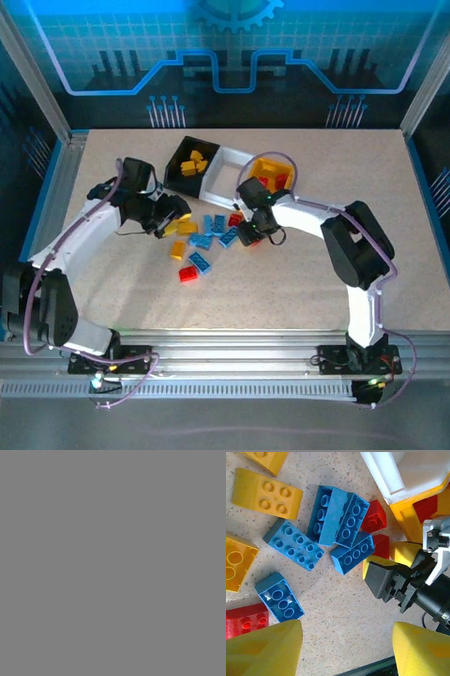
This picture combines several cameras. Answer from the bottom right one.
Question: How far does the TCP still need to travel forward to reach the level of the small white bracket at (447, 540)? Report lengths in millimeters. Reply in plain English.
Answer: Roughly 119 mm ahead of the tips.

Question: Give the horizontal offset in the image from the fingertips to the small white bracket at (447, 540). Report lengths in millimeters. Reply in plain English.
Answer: Should be 107 mm to the right.

